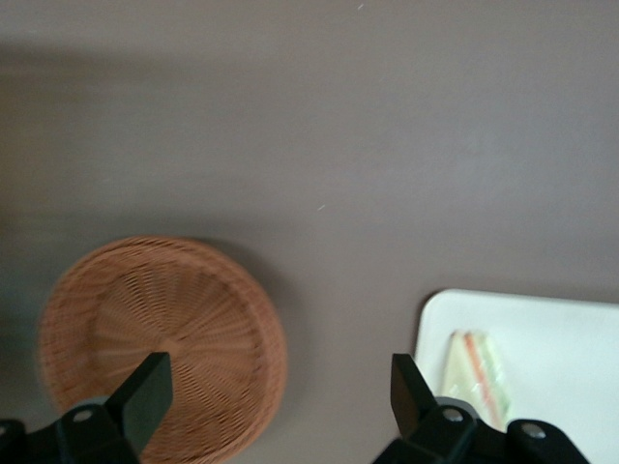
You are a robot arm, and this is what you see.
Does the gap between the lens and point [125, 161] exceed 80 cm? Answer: nope
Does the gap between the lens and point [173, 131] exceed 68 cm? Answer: nope
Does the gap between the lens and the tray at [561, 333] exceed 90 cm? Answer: nope
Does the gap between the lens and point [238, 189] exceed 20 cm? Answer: yep
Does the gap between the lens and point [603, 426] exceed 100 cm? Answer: nope
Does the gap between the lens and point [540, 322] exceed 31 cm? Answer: yep
